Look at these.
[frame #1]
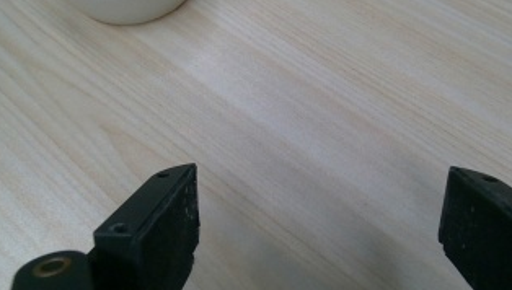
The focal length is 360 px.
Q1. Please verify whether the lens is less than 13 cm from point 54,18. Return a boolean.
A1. false

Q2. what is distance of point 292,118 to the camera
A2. 15 cm

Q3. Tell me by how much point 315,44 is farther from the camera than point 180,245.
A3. 7 cm

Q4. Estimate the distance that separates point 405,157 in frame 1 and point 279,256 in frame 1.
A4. 6 cm

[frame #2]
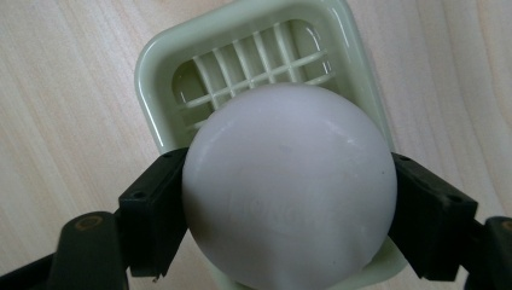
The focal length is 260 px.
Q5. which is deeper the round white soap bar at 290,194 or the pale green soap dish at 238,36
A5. the pale green soap dish

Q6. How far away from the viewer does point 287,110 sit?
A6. 7 cm

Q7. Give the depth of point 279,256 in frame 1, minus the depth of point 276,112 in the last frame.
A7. 6 cm

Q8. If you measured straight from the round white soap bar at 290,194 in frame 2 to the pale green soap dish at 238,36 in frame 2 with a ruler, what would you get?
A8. 6 cm

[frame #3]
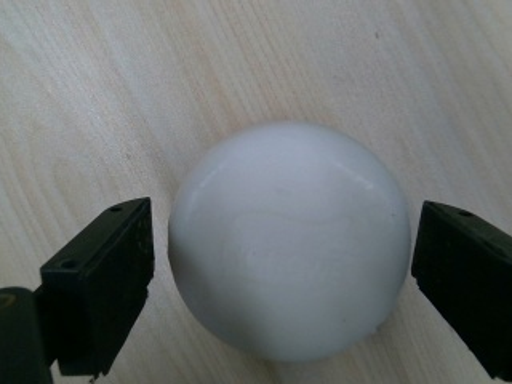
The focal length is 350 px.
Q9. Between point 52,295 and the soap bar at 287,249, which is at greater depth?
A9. the soap bar at 287,249

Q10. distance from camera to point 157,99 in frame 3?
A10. 12 cm

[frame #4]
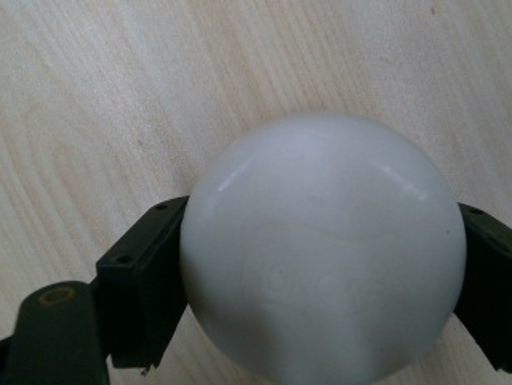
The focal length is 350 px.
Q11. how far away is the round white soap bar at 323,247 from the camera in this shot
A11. 7 cm

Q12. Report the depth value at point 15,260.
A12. 12 cm

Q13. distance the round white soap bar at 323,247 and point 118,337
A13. 4 cm

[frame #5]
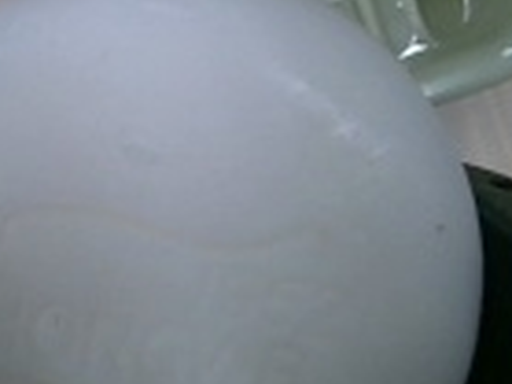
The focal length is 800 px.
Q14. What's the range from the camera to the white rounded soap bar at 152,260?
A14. 7 cm

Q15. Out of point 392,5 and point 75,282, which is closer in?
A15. point 75,282

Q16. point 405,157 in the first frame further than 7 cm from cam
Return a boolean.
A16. true

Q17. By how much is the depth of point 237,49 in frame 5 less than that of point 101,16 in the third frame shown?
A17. 5 cm

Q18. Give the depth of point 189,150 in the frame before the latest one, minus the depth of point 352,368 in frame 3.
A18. -2 cm

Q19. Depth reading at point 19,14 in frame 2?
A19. 13 cm

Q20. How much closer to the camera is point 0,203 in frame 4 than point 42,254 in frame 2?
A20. 3 cm

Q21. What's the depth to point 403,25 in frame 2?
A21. 12 cm

